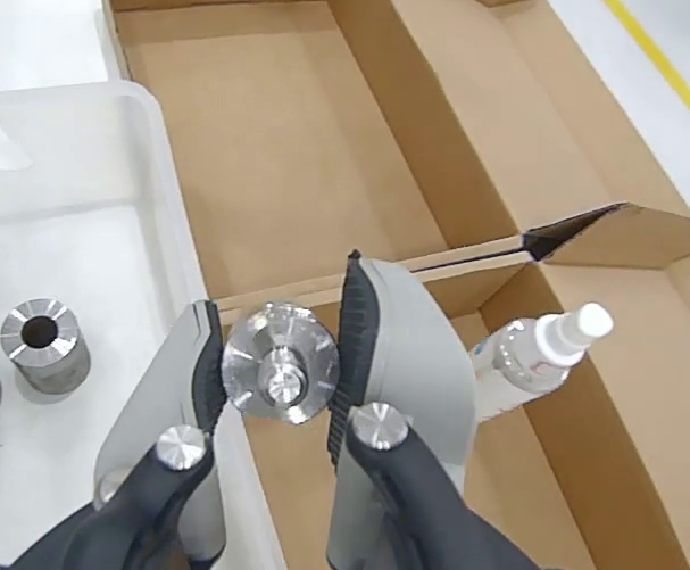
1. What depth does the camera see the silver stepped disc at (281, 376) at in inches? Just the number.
4.3
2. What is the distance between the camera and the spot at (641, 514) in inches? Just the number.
12.1
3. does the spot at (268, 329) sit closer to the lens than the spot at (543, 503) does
yes
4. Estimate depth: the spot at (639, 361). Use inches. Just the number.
14.2
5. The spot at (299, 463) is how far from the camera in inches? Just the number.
12.5
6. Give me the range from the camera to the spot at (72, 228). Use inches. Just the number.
13.7
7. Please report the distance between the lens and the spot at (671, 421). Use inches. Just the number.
13.6
